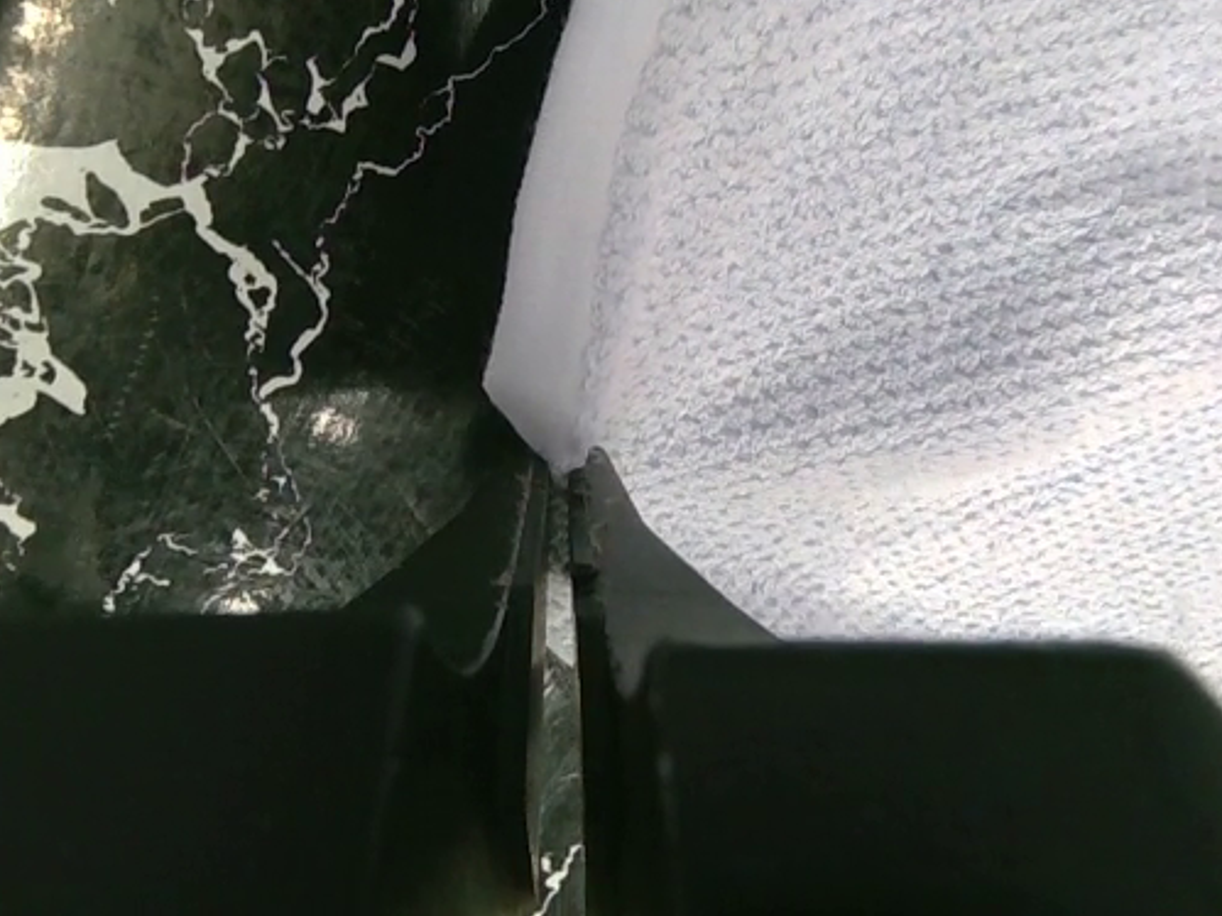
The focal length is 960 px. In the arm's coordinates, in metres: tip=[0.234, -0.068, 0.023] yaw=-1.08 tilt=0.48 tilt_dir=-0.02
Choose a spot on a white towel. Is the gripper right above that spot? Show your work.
White towel: pixel (931, 248)
Spot straight below the gripper: (541, 421)
Offset right in the image ≈ 0.067 m
Offset up in the image ≈ 0.028 m
Image right, in the arm's axes = (cos(yaw), sin(yaw)) = (cos(-1.08), sin(-1.08)) = (0.471, -0.882)
Image up, in the arm's axes = (-sin(yaw), cos(yaw)) = (0.882, 0.471)
Move = offset right · image right + offset up · image up = 0.067 · (0.471, -0.882) + 0.028 · (0.882, 0.471) = (0.056, -0.046) m
Target = tip + move = (0.234, -0.068) + (0.056, -0.046) = (0.290, -0.114) m
Distance to move = √(0.056² + (-0.046)²) = 0.072 m
Lined up (within 0.02 m)? 0.072 ≥ 0.02, so no
